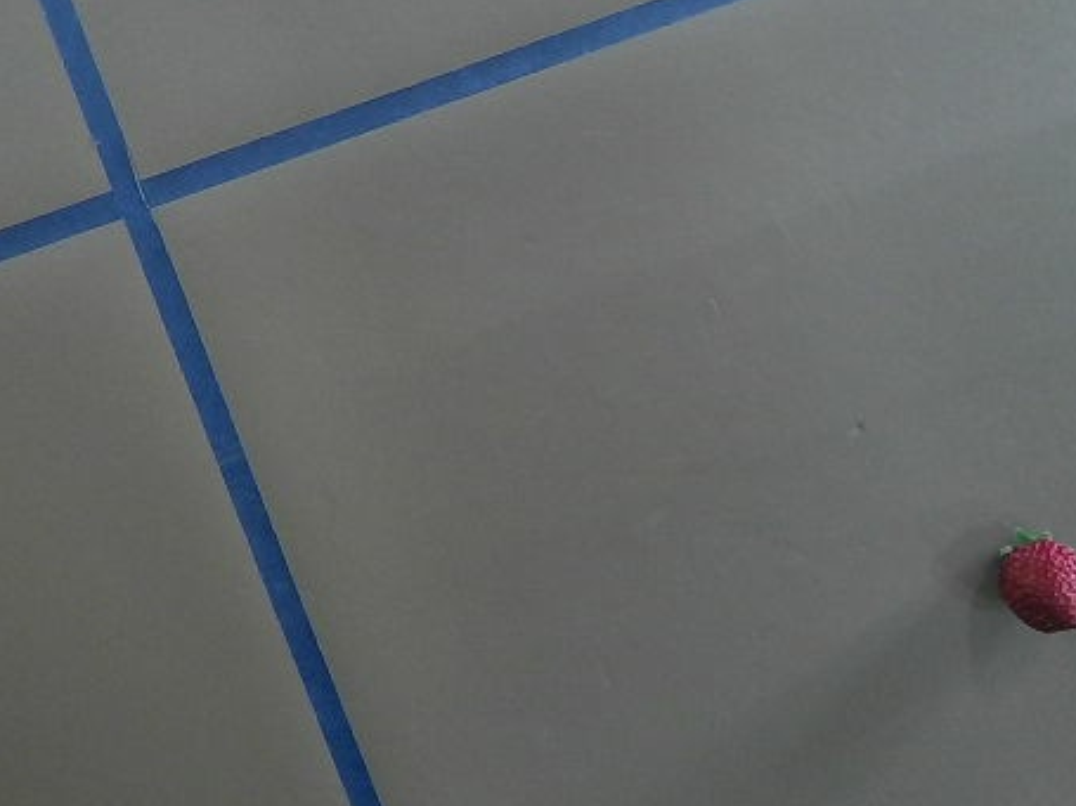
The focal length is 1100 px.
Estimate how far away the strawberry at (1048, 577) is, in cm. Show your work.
Physical span: about 3.0 cm
Edge pixels: (1024, 623), (1066, 546)
Apparent span = sqrt((1066 - 1024)^2 + (623 - 546)^2) = 88 px
Distance = focal length * physical span / apparent span = 1100 * 3.0 / 88 = 37.5 cm
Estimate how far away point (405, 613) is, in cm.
37.6
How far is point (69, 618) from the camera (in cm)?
36.9
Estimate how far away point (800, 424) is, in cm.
38.2
